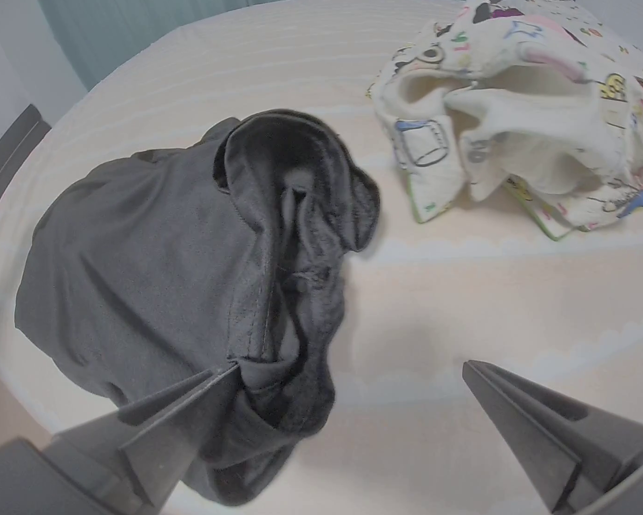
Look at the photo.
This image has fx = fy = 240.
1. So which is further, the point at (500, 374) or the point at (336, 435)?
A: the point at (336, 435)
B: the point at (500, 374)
A: the point at (336, 435)
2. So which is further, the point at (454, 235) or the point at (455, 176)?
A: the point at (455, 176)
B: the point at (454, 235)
B: the point at (454, 235)
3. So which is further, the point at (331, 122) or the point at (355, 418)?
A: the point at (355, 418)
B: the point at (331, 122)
B: the point at (331, 122)
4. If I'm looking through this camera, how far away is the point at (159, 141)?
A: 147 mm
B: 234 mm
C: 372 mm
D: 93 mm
B: 234 mm
